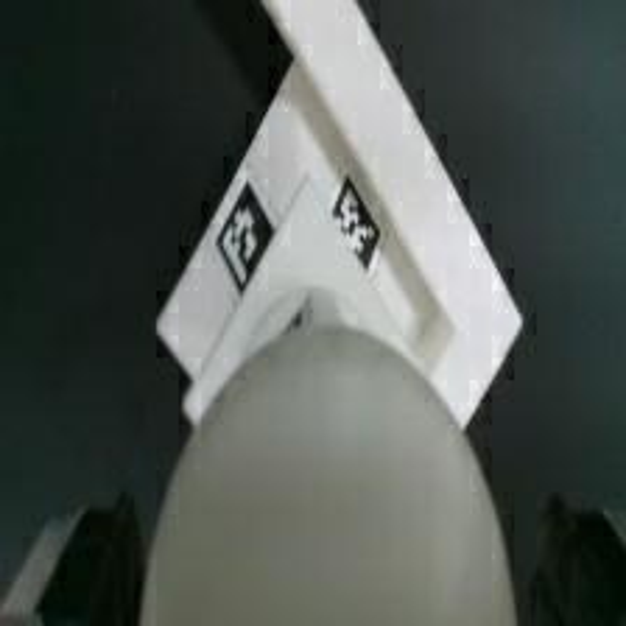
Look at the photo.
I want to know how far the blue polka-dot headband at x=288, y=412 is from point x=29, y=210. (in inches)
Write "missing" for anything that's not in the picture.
missing
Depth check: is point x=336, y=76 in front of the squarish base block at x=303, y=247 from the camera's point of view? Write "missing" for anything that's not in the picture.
no
